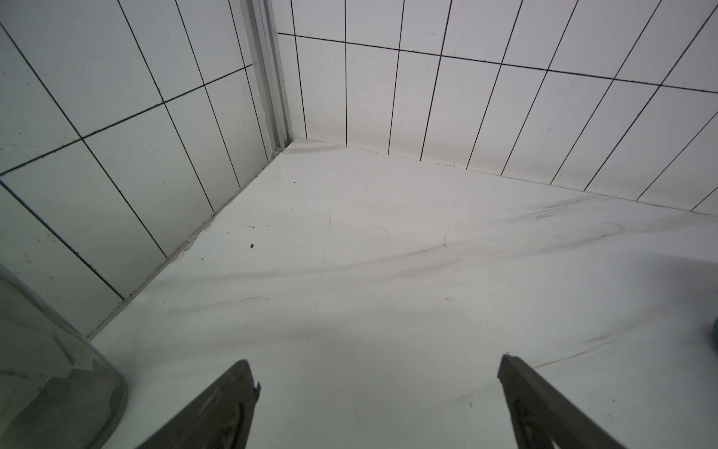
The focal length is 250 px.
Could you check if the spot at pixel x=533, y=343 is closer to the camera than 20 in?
yes
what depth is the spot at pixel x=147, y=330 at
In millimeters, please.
~194 mm
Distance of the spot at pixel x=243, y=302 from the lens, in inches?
~8.4 in
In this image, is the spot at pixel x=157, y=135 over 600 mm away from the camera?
no
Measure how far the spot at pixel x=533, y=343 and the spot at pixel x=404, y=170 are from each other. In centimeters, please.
~25.1 cm
